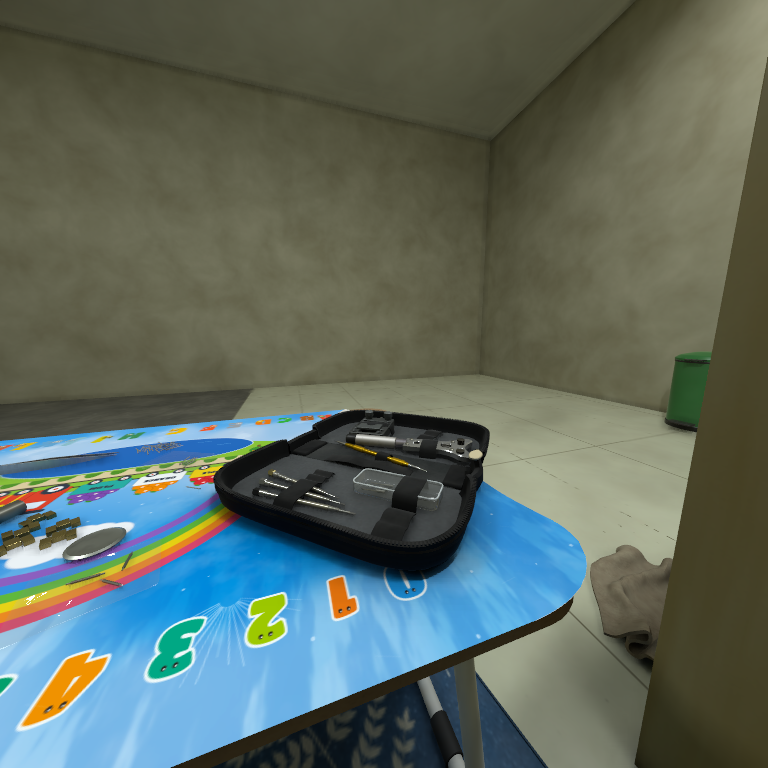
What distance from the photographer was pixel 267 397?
2282 mm

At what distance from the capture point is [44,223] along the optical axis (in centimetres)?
206.2

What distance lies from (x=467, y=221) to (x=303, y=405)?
2.64m

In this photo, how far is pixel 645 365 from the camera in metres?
1.82

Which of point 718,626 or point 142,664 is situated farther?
point 718,626

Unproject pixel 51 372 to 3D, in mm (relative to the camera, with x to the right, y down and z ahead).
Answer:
(-2586, -89, 2207)

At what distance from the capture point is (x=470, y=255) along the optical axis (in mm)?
3155

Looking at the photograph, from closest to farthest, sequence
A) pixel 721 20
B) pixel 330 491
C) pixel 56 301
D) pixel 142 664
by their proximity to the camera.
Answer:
1. pixel 142 664
2. pixel 330 491
3. pixel 721 20
4. pixel 56 301

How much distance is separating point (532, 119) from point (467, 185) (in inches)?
27.57

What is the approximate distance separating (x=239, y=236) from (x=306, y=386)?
4.662 feet

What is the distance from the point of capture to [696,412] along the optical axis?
138.6 cm

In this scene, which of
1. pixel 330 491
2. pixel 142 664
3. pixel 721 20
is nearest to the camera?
pixel 142 664

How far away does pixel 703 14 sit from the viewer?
1.48 m

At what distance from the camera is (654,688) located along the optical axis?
0.995 feet

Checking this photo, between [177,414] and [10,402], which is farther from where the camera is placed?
[10,402]

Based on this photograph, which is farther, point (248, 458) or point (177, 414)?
point (177, 414)

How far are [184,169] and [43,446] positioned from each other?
2.87 m

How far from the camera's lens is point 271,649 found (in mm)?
121

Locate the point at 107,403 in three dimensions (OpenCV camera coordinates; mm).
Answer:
(-2079, 147, 2134)

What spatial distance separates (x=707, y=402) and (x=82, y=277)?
3.34 m

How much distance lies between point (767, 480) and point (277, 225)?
3011 mm

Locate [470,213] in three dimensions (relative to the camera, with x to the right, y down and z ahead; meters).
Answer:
(0.937, -1.848, 3.075)

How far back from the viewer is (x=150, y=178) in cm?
220.5
